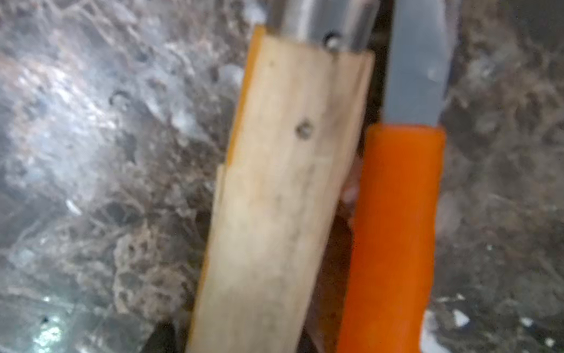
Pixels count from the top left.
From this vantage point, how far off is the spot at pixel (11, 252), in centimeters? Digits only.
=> 7.8
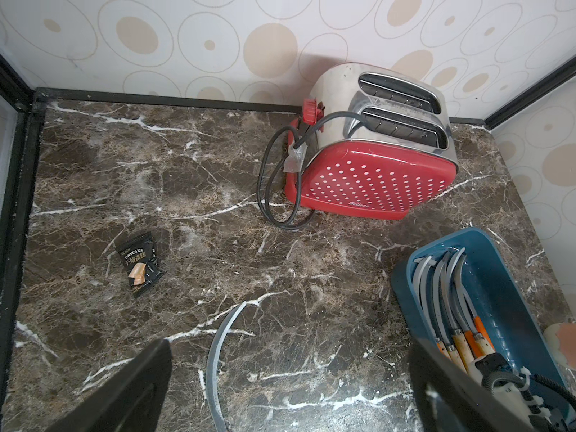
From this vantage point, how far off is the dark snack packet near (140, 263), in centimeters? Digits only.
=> 36.5
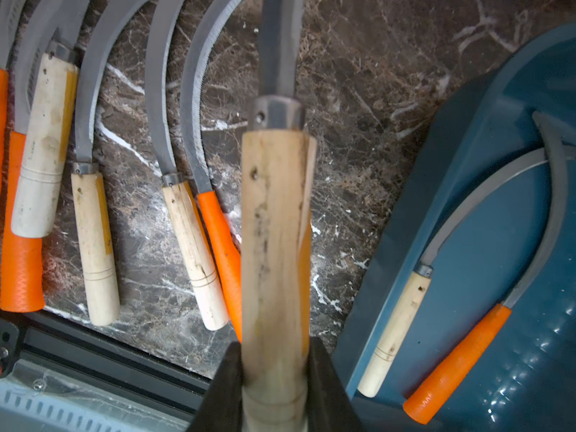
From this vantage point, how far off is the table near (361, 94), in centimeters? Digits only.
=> 20.0
